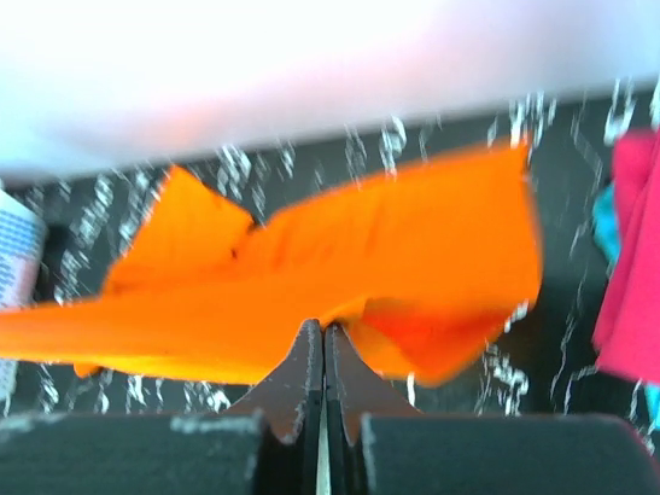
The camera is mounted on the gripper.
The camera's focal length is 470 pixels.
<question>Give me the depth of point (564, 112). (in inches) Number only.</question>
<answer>18.2</answer>
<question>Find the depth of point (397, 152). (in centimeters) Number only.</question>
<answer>52.4</answer>
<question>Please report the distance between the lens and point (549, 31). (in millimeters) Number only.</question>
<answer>386</answer>
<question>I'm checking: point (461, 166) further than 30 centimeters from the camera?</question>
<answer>Yes</answer>
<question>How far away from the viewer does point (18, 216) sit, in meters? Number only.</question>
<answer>0.685</answer>
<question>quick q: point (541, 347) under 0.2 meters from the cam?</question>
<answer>No</answer>
